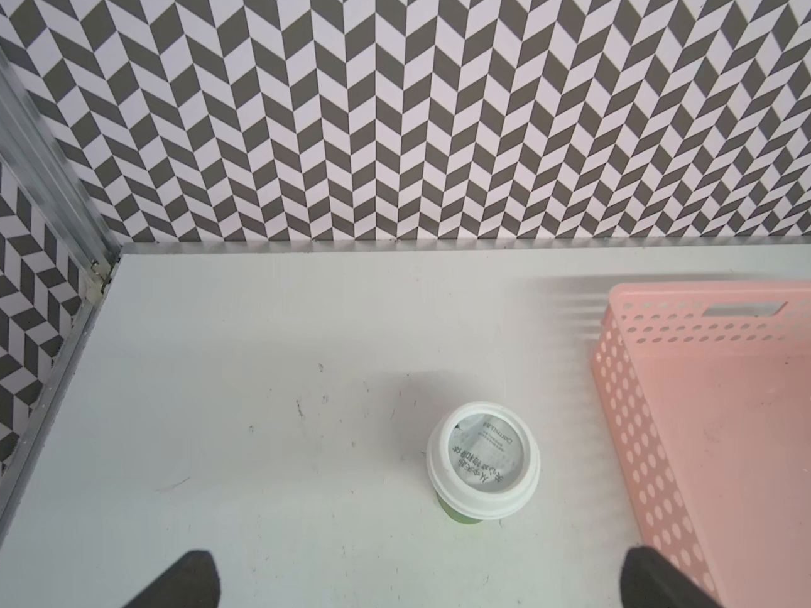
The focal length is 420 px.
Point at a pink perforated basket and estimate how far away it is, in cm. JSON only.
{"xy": [783, 401], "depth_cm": 39.5}
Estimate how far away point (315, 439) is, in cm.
34.9
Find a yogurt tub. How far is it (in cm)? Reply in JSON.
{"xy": [482, 453], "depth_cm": 27.9}
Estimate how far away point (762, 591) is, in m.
0.301
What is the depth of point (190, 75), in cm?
36.6
